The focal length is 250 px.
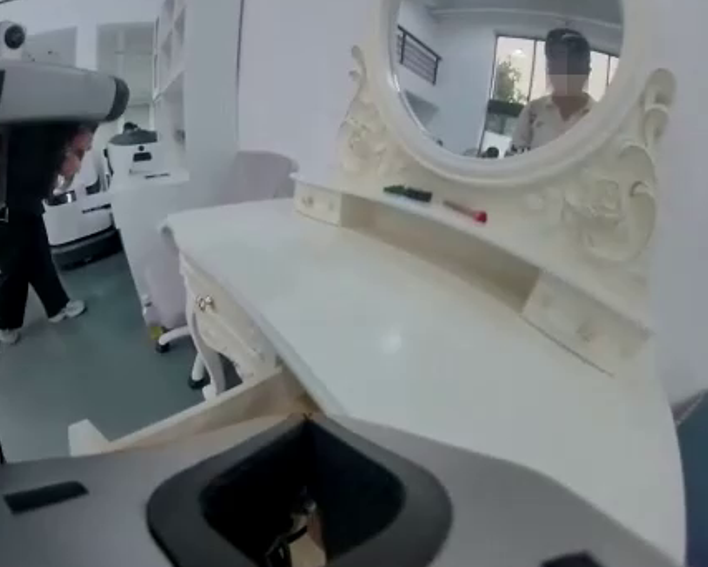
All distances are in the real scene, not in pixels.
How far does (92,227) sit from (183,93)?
225.1 cm

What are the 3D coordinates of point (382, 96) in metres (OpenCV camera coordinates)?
(0.074, -0.400, 0.484)

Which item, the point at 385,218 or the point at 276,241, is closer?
the point at 276,241

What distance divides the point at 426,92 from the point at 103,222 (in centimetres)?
314.7

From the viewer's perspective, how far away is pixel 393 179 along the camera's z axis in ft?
1.76

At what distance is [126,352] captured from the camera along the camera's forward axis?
1.10 meters

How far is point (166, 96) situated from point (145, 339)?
4.891ft

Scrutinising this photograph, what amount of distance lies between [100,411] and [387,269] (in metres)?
1.50

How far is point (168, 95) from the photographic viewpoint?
96.5 cm

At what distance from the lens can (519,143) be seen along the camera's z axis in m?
0.37

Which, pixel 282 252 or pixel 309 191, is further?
pixel 309 191

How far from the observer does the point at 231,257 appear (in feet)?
1.22

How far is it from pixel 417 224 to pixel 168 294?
127.7cm

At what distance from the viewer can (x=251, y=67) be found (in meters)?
0.84

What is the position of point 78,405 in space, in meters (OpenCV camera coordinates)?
(-1.398, 0.637, 0.738)

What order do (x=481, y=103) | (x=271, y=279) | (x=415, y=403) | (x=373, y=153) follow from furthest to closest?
(x=373, y=153)
(x=481, y=103)
(x=271, y=279)
(x=415, y=403)

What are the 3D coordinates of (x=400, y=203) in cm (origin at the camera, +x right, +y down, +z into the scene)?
(8.3, -14.0, 43.9)

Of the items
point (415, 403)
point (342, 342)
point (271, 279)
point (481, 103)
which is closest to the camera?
point (415, 403)

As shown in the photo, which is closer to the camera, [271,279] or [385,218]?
[271,279]

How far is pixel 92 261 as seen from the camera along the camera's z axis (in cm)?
181.5

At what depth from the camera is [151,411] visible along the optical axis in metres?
0.88

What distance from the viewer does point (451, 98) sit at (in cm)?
43.0

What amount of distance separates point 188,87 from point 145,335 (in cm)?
144.7
